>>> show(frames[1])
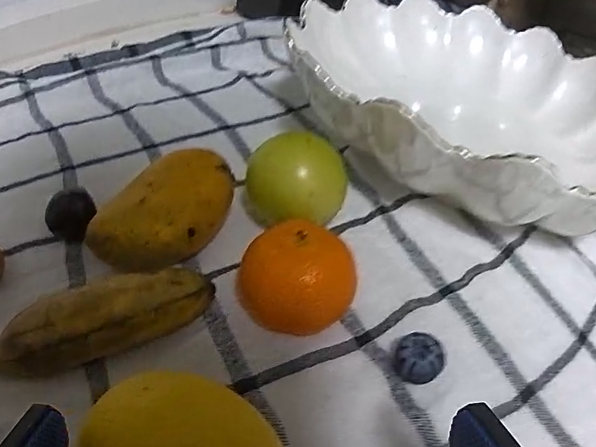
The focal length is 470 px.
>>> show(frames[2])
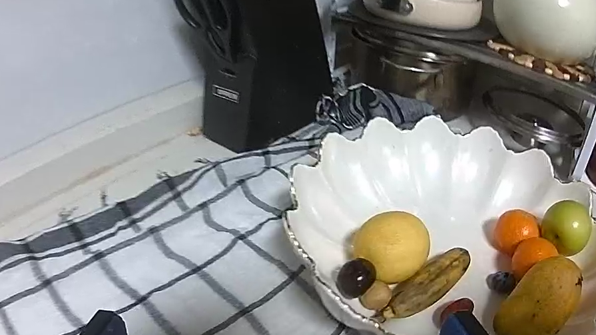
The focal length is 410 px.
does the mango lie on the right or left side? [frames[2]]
Right.

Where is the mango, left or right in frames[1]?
Left.

